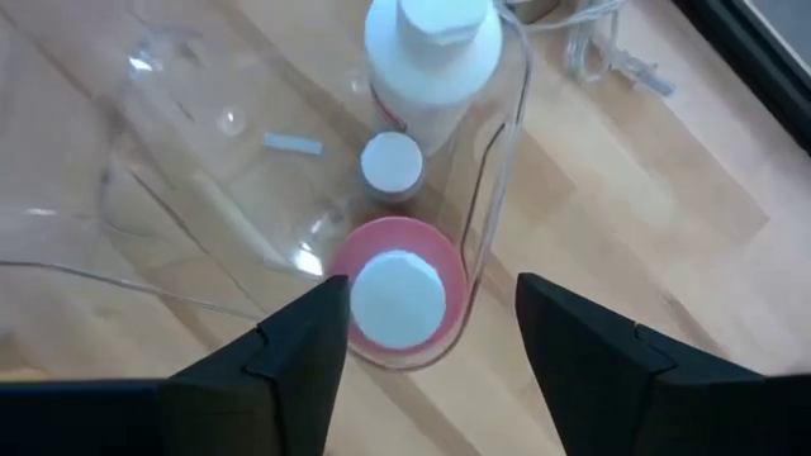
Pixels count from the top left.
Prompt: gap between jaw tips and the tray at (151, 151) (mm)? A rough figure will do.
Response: Approximately 257 mm

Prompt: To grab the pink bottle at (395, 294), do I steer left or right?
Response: Left

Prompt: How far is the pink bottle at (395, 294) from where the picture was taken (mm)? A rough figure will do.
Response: Approximately 115 mm

